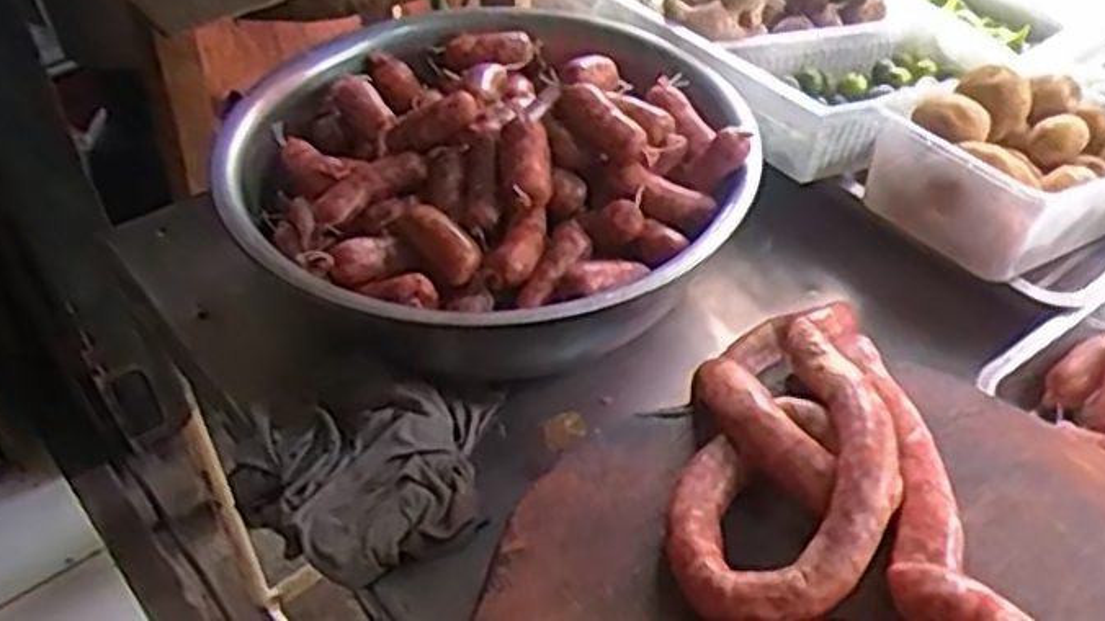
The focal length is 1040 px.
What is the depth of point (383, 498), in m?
0.624
